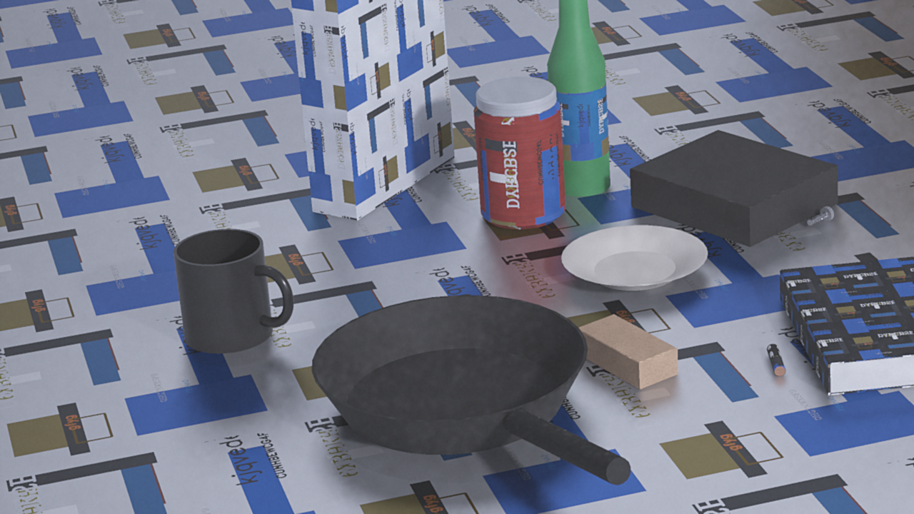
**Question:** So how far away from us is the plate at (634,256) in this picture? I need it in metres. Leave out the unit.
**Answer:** 2.25

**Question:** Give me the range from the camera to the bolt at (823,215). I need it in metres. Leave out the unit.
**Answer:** 2.30

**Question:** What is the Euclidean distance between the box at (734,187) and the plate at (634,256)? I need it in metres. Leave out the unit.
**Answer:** 0.13

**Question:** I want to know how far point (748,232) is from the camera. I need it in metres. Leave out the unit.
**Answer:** 2.26

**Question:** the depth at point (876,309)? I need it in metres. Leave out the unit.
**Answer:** 2.05

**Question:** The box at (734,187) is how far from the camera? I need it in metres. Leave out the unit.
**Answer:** 2.29

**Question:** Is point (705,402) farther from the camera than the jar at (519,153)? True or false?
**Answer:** False

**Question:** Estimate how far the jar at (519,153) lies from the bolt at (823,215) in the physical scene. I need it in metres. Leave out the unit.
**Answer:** 0.31

